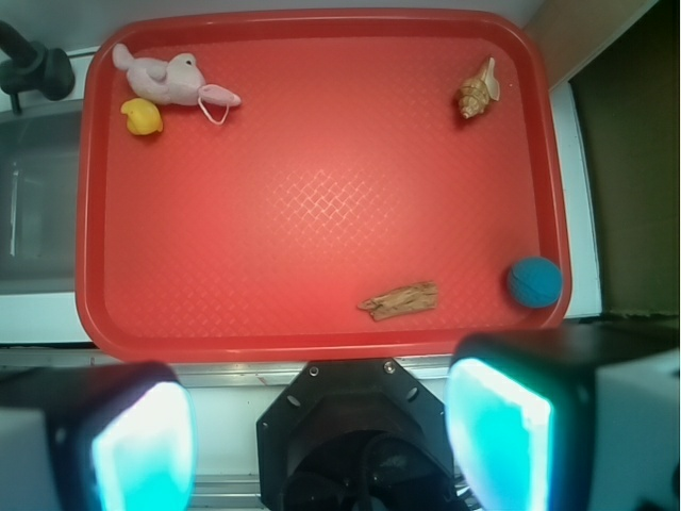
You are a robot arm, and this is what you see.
Prompt: Find the red textured plastic tray. Give the pixel, then the depth in millimetres. Not visible? Then just say 'missing'.
Response: [320, 212], 340mm

Prompt: So how far away from us is pixel [222, 442] in this picture? Report lengths in millimetres. Digits only.
Response: 328

Prompt: Does the photo show a blue knitted ball? Return a boolean.
Response: true

Prompt: Find the little yellow rubber duck and give the pixel. Not visible? Then just say 'missing'.
Response: [142, 115]

Prompt: What depth would a depth sensor at the camera report for the small tan-orange spiral shell? Report lengths in millimetres. Digits only. Not visible? Then just say 'missing'.
Response: 330

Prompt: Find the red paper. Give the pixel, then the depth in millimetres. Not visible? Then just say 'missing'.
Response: missing

